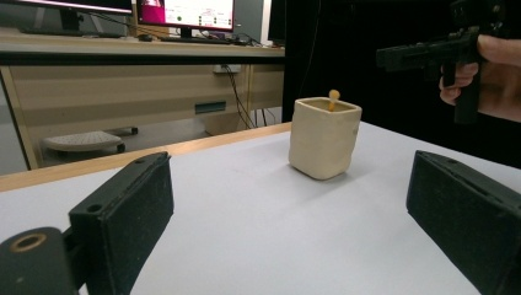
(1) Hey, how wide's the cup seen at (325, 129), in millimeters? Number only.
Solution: 95
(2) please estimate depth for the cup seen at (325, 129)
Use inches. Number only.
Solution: 14.4
